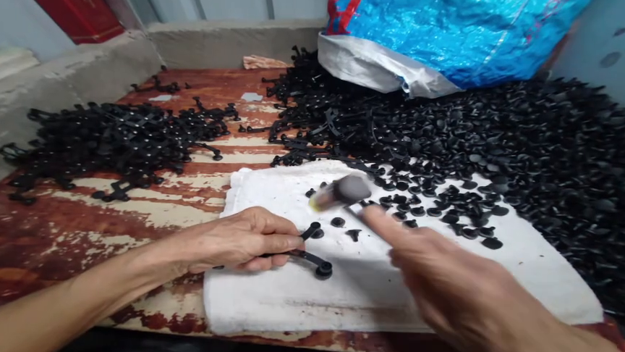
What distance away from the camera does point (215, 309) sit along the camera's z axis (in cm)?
18.9

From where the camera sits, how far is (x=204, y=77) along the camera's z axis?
655 mm

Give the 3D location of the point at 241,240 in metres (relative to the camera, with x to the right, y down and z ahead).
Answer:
(-0.055, 0.065, 0.164)

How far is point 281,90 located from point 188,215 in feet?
1.403

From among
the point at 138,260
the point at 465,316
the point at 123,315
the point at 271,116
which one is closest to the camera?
the point at 465,316

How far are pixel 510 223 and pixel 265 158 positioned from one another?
0.345 meters

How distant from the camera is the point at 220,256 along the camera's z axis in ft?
0.509

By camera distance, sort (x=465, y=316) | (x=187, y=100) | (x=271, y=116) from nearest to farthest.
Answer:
(x=465, y=316), (x=271, y=116), (x=187, y=100)

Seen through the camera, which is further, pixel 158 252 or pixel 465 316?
pixel 158 252

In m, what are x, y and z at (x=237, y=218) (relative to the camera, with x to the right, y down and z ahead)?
(-0.063, 0.047, 0.182)

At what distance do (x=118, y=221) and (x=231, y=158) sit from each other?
197 mm

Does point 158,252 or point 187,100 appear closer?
point 158,252

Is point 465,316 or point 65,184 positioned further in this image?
point 65,184

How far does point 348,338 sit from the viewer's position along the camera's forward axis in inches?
7.33

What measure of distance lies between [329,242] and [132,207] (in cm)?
28.2

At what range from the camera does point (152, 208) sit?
29.9 cm

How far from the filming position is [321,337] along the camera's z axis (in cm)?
18.7

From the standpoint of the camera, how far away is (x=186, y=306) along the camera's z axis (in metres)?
0.203

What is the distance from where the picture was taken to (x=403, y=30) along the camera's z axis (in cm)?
37.3

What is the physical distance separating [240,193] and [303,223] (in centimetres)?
10.4

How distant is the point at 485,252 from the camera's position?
0.236 meters

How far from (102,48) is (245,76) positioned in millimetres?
326

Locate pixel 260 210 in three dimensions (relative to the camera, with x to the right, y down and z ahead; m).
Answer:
(-0.047, 0.042, 0.199)
